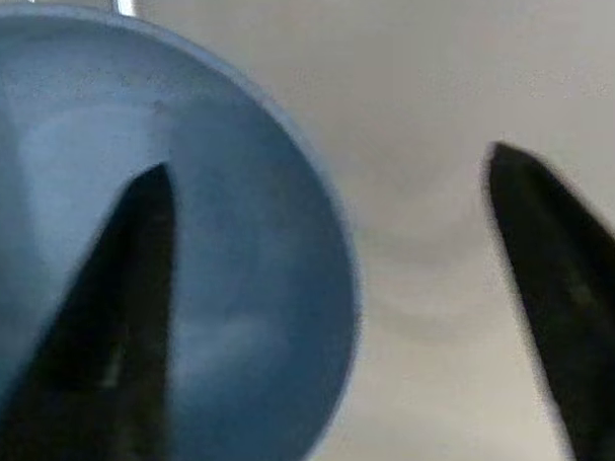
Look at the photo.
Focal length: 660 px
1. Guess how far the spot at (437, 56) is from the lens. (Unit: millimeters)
245 millimeters
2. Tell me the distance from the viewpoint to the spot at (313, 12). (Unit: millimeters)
265 millimeters
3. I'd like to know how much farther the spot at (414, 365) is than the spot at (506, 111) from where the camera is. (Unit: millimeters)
51 millimeters
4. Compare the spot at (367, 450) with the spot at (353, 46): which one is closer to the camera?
The spot at (353, 46)
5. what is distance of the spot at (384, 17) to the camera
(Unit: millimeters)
251 millimeters
